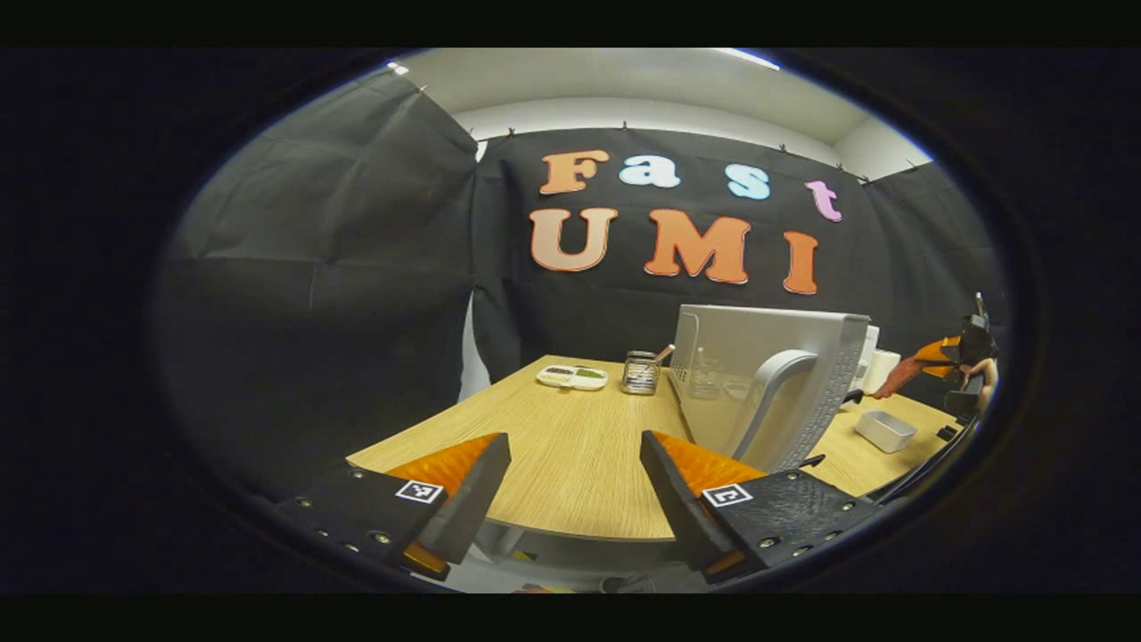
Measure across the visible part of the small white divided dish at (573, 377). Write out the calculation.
Physical size ~ 17.1 cm
Opposite edges: (538, 373), (607, 381)
Apparent size = sqrt((607 - 538)**2 + (381 - 373)**2) = 69 px
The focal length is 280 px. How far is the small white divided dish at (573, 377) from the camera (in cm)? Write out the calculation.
Depth = focal length * physical size / apparent size = 280 * 17.1 / 69 = 69.4 cm
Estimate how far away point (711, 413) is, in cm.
33.5
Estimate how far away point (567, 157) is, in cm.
95.4
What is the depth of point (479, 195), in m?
1.03
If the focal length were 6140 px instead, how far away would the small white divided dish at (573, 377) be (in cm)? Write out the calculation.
Depth = focal length * physical size / apparent size = 6140 * 17.1 / 69 = 1521.7 cm
